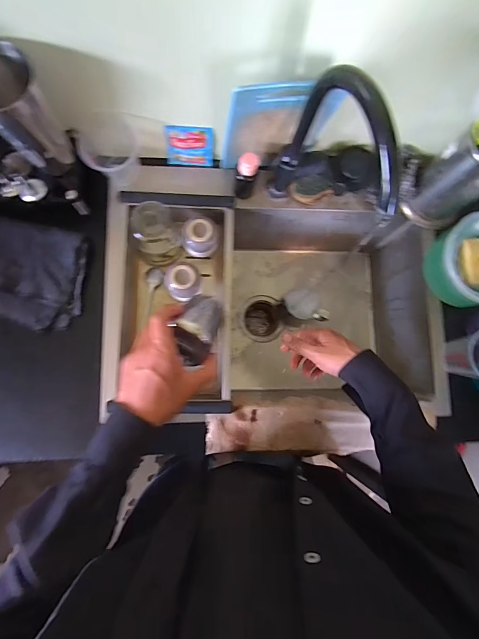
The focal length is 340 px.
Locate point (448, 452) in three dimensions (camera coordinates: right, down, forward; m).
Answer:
(0.253, 0.161, 0.417)

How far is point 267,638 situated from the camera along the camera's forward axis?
211mm

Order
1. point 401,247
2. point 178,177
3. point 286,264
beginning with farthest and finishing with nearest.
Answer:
point 286,264
point 401,247
point 178,177

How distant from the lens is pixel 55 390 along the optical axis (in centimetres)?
56.7

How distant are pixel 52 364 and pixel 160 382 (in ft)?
0.88

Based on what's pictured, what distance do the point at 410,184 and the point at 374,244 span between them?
213mm

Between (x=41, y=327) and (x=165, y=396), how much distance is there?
0.29 meters

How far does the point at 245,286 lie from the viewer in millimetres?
844

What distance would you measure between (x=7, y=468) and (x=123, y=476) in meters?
1.33

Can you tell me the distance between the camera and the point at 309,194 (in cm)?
60.7

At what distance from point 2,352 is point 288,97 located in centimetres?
57.0

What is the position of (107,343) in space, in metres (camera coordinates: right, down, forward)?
(-0.222, 0.041, 0.581)

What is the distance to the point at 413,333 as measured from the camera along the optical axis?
2.193ft

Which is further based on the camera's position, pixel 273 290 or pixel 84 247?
pixel 273 290

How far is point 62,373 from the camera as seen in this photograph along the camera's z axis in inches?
22.44

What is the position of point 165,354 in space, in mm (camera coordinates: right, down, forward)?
(-89, 42, 411)

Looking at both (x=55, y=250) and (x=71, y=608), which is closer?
(x=71, y=608)

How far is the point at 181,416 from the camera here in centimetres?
56.3

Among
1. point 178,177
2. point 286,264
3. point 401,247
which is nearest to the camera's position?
point 178,177

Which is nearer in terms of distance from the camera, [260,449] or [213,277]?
[260,449]

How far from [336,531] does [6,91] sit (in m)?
0.62

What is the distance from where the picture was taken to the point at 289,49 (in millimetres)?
414

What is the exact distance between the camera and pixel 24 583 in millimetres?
311
